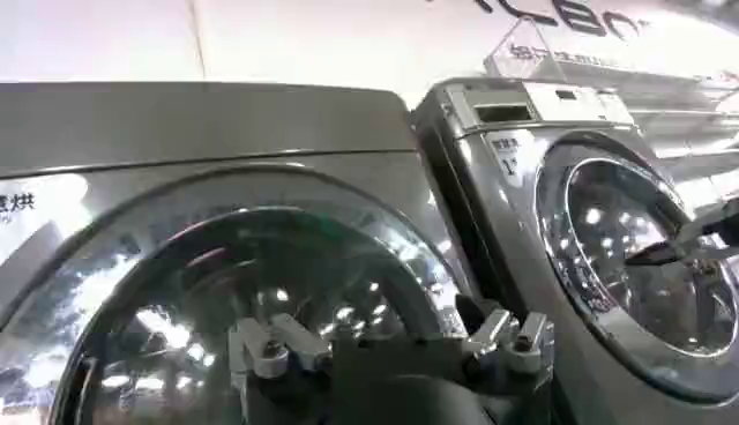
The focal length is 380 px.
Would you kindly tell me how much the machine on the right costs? I'm afraid the photo can't tell me what that machine costs.
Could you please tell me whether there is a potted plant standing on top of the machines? No, there isn't.
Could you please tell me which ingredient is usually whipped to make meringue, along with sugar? Egg whites
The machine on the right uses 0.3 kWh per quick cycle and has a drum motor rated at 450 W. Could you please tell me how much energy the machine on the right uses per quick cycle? 0.3 kWh
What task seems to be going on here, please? A gripper seems to be working near the round doors of some laundry machines, perhaps to open or close one.
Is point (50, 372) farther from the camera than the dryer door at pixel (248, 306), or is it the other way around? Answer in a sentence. Out of point (50, 372) and the dryer door at pixel (248, 306), the one further from the camera is the dryer door at pixel (248, 306).
